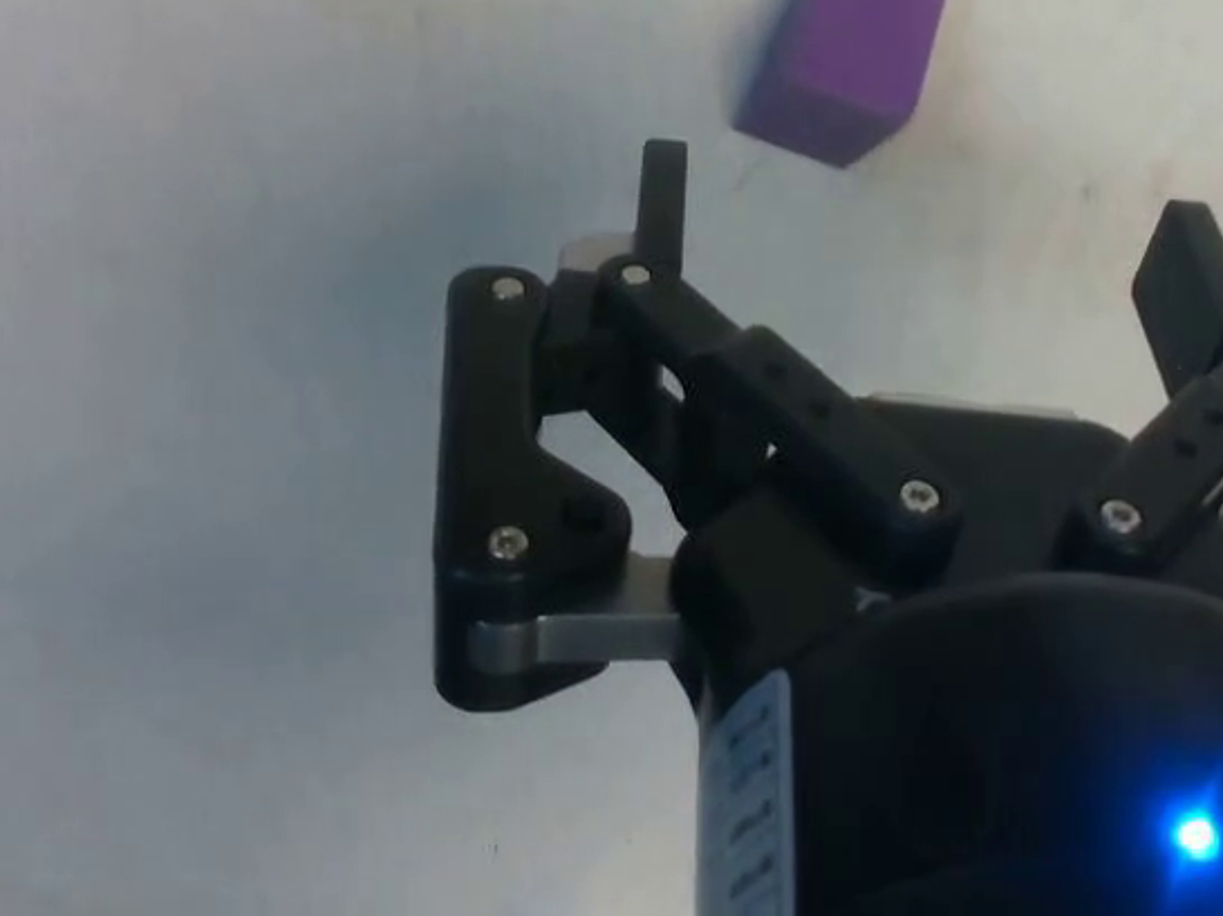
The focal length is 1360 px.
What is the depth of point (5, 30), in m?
0.304
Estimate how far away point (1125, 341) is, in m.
0.353
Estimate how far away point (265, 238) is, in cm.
33.7
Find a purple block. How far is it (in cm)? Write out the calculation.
Position in the image: (838, 81)
Endpoints: (790, 7), (925, 66)
Size in the image = √((925 − 790)² + (66 − 7)²) = 147 px
Actual size ≈ 3.1 cm
Depth = focal length × actual size / size in the image = 1360 × 3.1 / 147 = 28.7 cm
